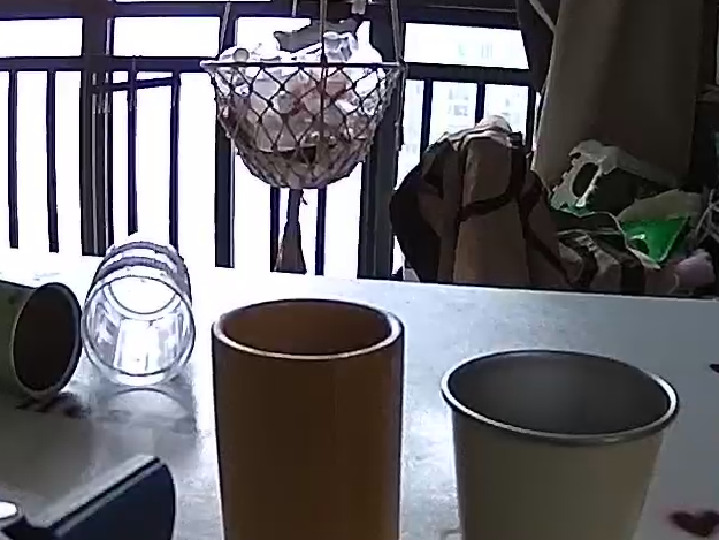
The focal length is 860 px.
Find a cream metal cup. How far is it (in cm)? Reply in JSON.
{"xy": [555, 501], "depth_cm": 26.1}
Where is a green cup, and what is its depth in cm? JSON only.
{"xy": [0, 340], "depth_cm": 44.5}
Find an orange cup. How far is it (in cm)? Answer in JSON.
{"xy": [307, 472], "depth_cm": 27.4}
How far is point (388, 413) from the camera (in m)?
0.286
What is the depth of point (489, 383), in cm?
31.3
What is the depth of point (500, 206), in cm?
118.1
